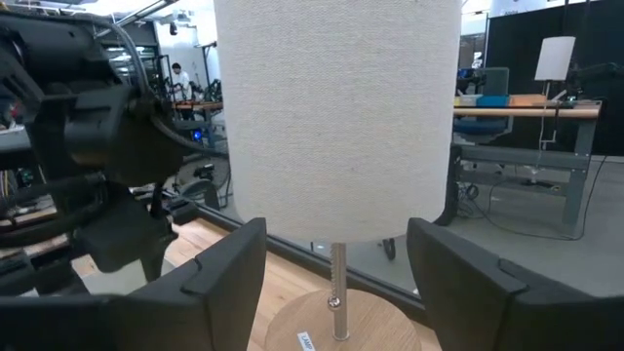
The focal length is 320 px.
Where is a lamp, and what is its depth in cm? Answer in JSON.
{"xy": [338, 66], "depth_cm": 17.1}
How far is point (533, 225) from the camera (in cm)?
203.1
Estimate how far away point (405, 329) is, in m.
0.303
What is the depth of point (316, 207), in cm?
19.3
